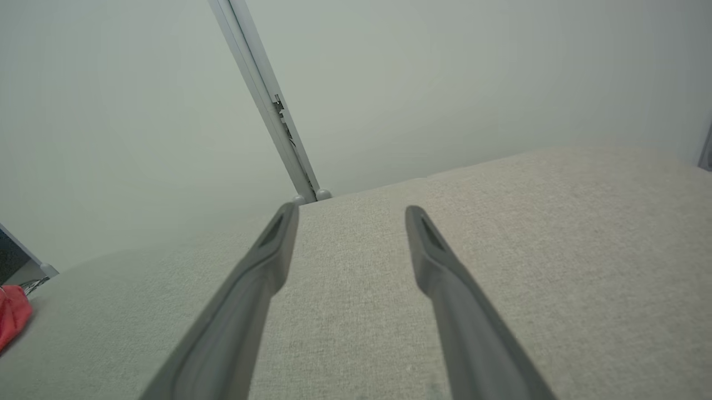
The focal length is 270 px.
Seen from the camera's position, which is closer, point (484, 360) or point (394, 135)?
point (484, 360)

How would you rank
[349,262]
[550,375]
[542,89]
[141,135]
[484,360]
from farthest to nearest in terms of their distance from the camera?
1. [141,135]
2. [542,89]
3. [349,262]
4. [550,375]
5. [484,360]

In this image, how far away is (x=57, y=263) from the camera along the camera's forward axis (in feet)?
3.003

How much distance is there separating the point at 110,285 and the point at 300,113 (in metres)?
0.470

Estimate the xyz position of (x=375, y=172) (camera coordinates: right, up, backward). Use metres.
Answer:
(0.055, 0.064, -0.693)

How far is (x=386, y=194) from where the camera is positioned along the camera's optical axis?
0.393 metres

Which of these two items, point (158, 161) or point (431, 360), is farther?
point (158, 161)

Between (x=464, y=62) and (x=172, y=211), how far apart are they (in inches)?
33.38

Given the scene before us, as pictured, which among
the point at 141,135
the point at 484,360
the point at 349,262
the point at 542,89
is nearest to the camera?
the point at 484,360

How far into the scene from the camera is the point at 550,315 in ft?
0.598

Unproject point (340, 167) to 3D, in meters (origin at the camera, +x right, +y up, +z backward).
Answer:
(-0.035, 0.076, -0.693)

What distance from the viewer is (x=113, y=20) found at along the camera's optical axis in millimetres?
533

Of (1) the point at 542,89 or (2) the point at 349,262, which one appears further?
(1) the point at 542,89

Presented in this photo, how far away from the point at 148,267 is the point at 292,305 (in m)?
0.302

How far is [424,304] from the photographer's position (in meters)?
0.215

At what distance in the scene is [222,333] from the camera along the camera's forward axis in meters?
0.060

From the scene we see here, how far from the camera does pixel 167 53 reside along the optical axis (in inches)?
22.23

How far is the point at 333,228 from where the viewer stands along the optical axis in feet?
1.125

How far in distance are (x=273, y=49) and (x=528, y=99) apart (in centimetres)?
55.3

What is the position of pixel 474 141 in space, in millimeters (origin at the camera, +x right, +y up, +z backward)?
(282, 130, -631)

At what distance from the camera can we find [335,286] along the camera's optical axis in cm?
25.5

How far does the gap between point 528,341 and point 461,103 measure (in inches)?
20.80

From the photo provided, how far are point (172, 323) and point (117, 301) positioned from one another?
14.1 cm
